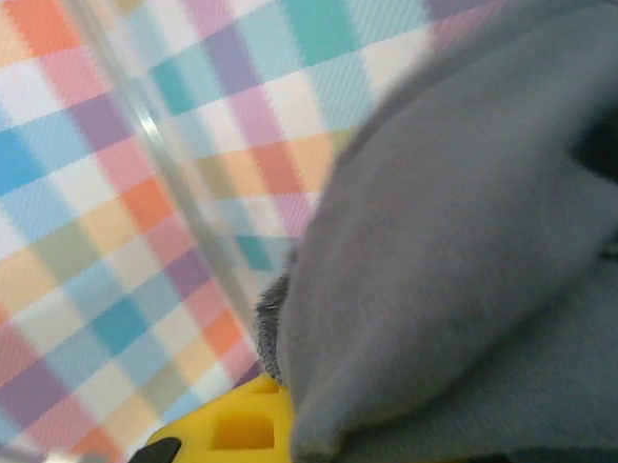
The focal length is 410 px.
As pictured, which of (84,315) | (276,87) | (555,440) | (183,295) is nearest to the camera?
(555,440)

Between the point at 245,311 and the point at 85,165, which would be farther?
the point at 245,311

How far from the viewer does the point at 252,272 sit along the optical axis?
90.9 centimetres

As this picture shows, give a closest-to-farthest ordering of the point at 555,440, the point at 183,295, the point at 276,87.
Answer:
1. the point at 555,440
2. the point at 276,87
3. the point at 183,295

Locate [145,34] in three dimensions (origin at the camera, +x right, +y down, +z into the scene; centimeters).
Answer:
(-27.1, -32.8, 68.7)

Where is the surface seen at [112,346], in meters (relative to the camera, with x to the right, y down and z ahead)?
(-0.377, 0.221, 0.787)

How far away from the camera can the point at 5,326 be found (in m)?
0.662

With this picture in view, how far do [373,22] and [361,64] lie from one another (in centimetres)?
4.8

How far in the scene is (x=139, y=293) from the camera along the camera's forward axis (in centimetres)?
82.5

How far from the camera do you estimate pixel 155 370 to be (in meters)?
0.851

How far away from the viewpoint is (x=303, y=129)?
0.589 m

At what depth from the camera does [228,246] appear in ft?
2.987

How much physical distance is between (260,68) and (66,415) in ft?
2.235

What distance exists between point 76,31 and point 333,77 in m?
0.521

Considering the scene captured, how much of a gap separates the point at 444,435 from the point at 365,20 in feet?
1.543

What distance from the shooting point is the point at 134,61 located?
2.459ft

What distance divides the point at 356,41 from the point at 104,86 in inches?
20.89

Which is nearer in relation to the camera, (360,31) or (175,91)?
(360,31)

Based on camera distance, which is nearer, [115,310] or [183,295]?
[115,310]

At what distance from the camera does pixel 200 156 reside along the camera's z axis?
2.579ft

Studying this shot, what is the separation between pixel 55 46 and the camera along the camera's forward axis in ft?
2.322

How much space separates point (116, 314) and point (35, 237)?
20.1 cm

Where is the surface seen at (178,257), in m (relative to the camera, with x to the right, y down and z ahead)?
(-0.280, 0.055, 0.887)
